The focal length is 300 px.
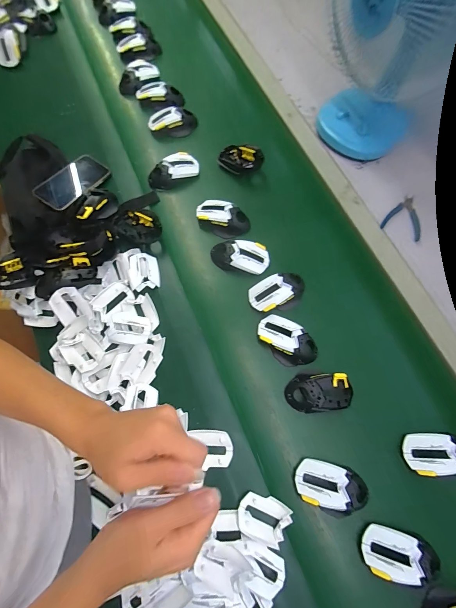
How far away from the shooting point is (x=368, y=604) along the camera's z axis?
542 millimetres

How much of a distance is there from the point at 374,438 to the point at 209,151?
2.315 ft

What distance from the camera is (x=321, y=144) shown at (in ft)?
2.409

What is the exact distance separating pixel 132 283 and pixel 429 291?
588mm

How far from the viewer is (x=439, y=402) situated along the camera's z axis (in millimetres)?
525

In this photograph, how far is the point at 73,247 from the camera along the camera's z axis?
57.8 centimetres

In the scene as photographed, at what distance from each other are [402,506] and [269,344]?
13.15 inches

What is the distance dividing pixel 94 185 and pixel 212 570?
734 millimetres

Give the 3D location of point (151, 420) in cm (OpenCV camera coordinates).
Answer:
(-6.9, 10.4, 26.9)

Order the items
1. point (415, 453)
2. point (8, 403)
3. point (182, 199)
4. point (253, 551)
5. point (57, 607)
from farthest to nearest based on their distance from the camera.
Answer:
point (182, 199)
point (415, 453)
point (253, 551)
point (8, 403)
point (57, 607)

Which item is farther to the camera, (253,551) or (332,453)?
(332,453)

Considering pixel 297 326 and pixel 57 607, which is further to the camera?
pixel 297 326

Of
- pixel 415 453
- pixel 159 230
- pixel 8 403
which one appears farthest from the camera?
pixel 159 230

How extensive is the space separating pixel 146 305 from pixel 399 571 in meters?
0.580

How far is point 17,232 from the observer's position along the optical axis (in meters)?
0.601

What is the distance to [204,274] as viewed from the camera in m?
0.634

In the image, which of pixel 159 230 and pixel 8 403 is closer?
pixel 8 403

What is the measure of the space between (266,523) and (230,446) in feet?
0.404

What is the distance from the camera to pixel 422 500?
0.488m

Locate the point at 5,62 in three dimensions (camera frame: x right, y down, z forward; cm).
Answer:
(-58.6, -63.7, 79.4)

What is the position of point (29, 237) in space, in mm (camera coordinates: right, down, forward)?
(-399, -134, 605)

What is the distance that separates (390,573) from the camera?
43.6 centimetres

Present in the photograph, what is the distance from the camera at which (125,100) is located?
78.8 centimetres
